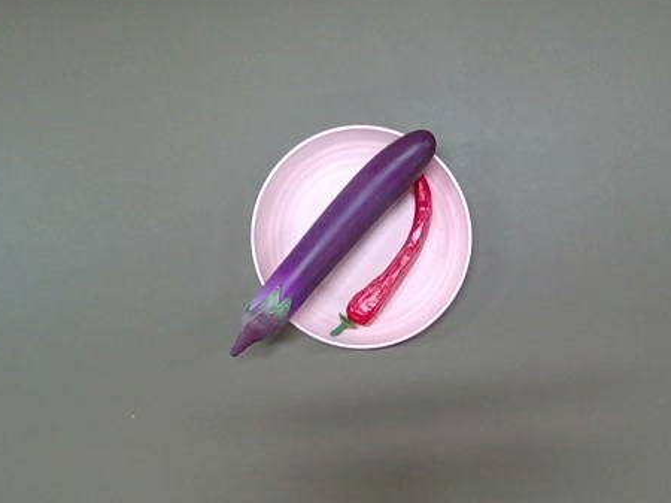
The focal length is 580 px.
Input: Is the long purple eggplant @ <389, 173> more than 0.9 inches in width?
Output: Yes.
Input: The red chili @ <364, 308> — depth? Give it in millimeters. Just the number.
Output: 517
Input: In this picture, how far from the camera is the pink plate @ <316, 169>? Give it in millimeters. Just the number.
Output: 524
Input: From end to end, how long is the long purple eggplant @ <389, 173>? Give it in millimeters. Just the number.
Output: 244
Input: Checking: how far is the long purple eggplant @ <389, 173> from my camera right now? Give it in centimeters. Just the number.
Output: 46.8
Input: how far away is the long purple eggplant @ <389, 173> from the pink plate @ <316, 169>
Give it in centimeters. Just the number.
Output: 9.0
